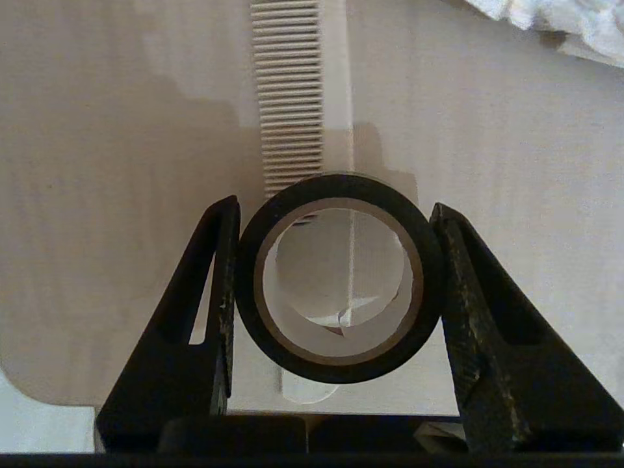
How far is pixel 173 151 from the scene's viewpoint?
12.6 cm

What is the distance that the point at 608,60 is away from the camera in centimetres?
11.5

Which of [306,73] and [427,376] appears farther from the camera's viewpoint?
[427,376]

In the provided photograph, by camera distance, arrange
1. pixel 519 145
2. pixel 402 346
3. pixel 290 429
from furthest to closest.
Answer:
1. pixel 519 145
2. pixel 402 346
3. pixel 290 429

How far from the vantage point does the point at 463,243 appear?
0.106 meters

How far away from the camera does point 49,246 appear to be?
13.0 centimetres

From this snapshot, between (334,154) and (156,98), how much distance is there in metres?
0.055

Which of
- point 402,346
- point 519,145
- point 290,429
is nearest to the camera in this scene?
point 290,429

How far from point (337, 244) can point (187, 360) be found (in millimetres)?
70

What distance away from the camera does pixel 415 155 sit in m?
0.132

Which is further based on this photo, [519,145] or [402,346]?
[519,145]

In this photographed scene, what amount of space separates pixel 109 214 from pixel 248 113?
54 millimetres

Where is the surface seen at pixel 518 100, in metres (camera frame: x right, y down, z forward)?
(0.064, -0.041, 0.130)

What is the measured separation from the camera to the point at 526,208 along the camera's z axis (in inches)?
5.49

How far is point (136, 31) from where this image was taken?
11.7cm

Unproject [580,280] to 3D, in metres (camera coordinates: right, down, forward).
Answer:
(0.095, 0.016, 0.148)

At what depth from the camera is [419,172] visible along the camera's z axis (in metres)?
0.134

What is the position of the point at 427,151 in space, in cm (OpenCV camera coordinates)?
(3.6, -2.6, 13.2)

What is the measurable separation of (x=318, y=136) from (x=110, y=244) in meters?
0.074

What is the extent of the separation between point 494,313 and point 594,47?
0.077 meters

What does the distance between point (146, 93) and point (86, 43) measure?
0.82 inches

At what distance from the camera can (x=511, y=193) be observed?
0.452 feet

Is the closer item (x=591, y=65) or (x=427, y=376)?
(x=591, y=65)
